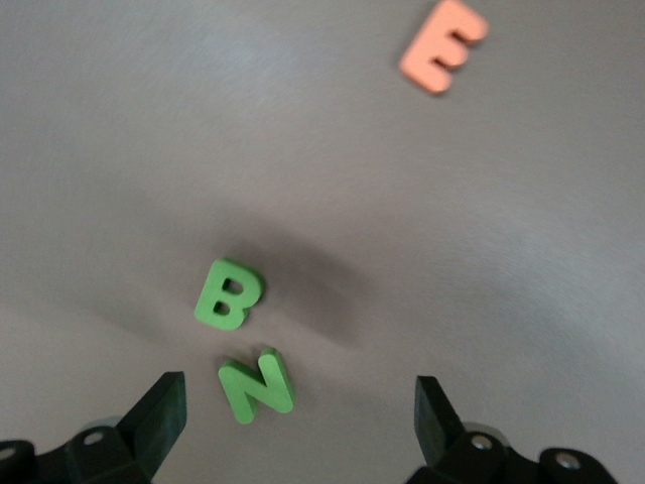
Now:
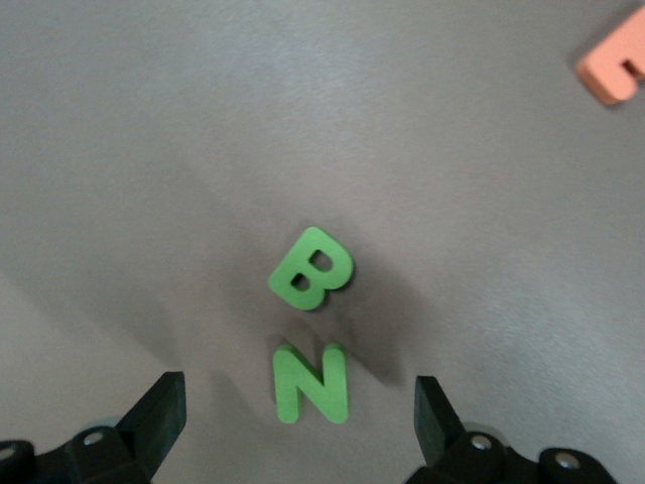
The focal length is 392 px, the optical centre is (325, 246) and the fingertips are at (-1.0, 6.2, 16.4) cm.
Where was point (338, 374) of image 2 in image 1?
[275, 374]
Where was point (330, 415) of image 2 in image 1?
[279, 408]
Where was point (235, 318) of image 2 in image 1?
[178, 350]
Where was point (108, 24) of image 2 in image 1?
out of view
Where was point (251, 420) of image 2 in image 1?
[218, 429]
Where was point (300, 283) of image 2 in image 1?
[222, 309]
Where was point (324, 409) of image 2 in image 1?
[272, 405]
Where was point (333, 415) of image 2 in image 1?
[281, 408]
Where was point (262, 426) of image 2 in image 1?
[227, 430]
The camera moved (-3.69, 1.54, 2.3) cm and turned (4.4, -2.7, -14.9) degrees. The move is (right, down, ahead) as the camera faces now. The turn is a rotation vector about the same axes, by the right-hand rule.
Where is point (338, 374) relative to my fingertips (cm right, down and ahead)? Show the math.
Same point in image 1: (275, 374)
Lens distortion: small
With the camera's turn undone = (275, 374) rotated by (-4.4, 2.7, 14.9) degrees = (257, 392)
Disparity in x = 257 - 338 = -81 px
Pixels from centre = 257 - 325 = -68 px
Depth = (focal length * move right - pixels from centre * move ahead) / disparity = (392 * (-3.69) - (-68) * 2.3) / (-81) = (-1446.48 - (-156.4)) / (-81) = -1290.08 / (-81) = 15.9 cm
Right of the camera = (x - centre x) * depth / focal length = (338 - 325) * 15.9 / 392 = 0.5 cm
Down from the camera = (y - centre y) * depth / focal length = (374 - 246) * 15.9 / 392 = 5.2 cm
Offset = (right, down, depth) - fingertips = (0.5, 5.2, 15.9) - (-1.0, 6.2, 16.4) = (1.5, -1.0, -0.5) cm
Between the fingers? maybe
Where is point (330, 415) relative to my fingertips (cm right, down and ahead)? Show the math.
Same point in image 1: (279, 408)
Lens distortion: small
With the camera's turn undone = (279, 408) rotated by (-4.4, 2.7, 14.9) degrees = (251, 427)
Disparity in x = 251 - 330 = -79 px
Pixels from centre = 251 - 325 = -74 px
Depth = (focal length * move right - pixels from centre * move ahead) / disparity = (392 * (-3.69) - (-74) * 2.3) / (-79) = (-1446.48 - (-170.2)) / (-79) = -1276.28 / (-79) = 16.2 cm
Right of the camera = (x - centre x) * depth / focal length = (330 - 325) * 16.2 / 392 = 0.2 cm
Down from the camera = (y - centre y) * depth / focal length = (415 - 246) * 16.2 / 392 = 7.0 cm
Offset = (right, down, depth) - fingertips = (0.2, 7.0, 16.2) - (-1.0, 6.2, 16.4) = (1.2, 0.8, -0.2) cm
Between the fingers? yes
